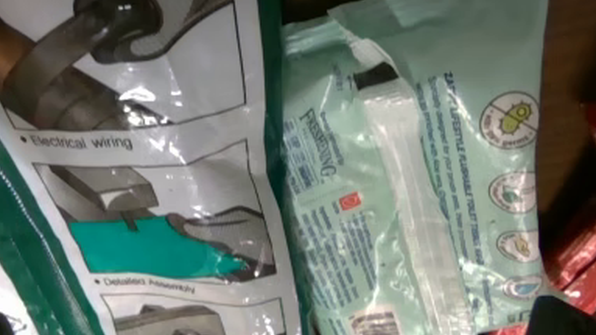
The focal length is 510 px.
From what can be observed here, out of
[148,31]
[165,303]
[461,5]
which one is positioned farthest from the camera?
[165,303]

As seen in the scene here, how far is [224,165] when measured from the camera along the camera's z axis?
0.359 ft

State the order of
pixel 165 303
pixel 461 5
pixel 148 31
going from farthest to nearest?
1. pixel 165 303
2. pixel 461 5
3. pixel 148 31

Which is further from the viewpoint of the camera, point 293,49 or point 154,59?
point 293,49

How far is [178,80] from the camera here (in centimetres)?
9.6

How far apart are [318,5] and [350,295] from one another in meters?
0.084

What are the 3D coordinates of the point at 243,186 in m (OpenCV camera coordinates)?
(-0.012, 0.004, 0.114)

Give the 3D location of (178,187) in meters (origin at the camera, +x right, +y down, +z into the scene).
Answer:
(-0.026, 0.004, 0.110)

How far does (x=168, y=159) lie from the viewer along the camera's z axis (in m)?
0.105

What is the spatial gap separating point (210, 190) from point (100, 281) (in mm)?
49

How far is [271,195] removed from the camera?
0.394ft

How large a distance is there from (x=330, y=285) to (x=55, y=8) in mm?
104

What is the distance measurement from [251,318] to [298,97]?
63 mm

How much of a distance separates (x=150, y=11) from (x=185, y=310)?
0.084 meters

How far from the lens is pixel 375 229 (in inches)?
5.52

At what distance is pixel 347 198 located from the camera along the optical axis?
0.133m

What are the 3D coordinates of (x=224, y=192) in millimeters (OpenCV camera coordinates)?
(-17, 6, 113)

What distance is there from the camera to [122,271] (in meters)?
0.131

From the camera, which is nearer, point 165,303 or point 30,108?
point 30,108

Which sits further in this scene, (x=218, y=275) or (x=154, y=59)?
(x=218, y=275)

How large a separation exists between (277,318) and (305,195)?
36 mm

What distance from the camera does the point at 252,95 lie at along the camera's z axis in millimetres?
104

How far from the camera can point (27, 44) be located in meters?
0.090
